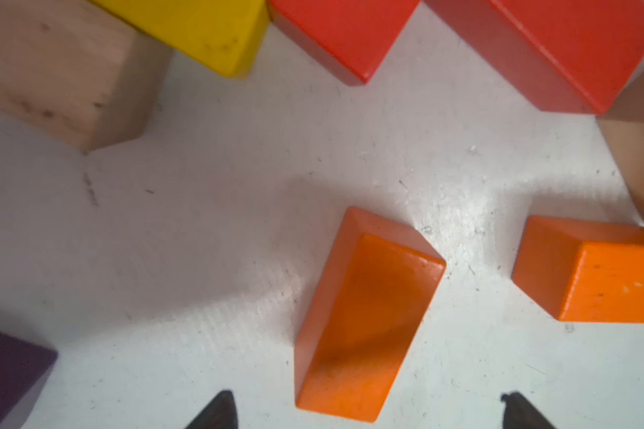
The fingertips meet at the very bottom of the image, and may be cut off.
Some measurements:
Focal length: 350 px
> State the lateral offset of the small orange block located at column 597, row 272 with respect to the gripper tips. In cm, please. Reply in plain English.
Centering the tool tip on the small orange block located at column 597, row 272 calls for a sideways translation of 8.1 centimetres right.
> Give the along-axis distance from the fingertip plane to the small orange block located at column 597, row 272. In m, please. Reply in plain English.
The approach depth from the fingertips to the small orange block located at column 597, row 272 is about 0.037 metres.
